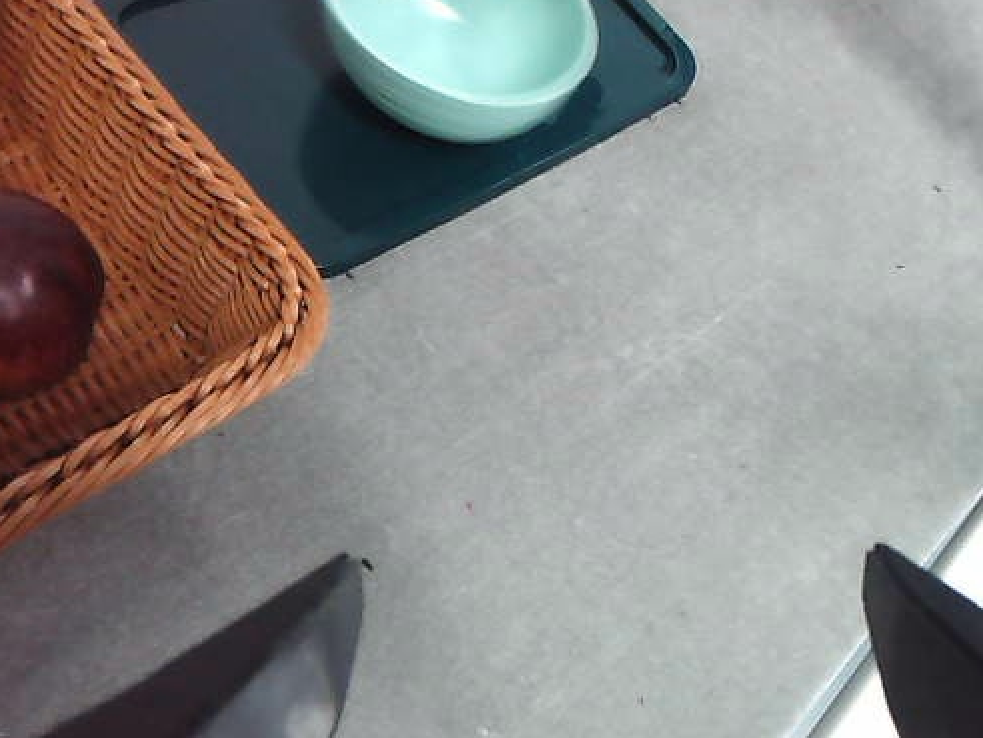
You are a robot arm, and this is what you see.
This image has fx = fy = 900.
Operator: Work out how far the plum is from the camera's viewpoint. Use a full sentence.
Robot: From the lens, the plum is about 27 cm away.
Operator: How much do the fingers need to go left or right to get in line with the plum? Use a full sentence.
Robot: The lateral move that lines the hand up with the plum is 18 cm to the left.
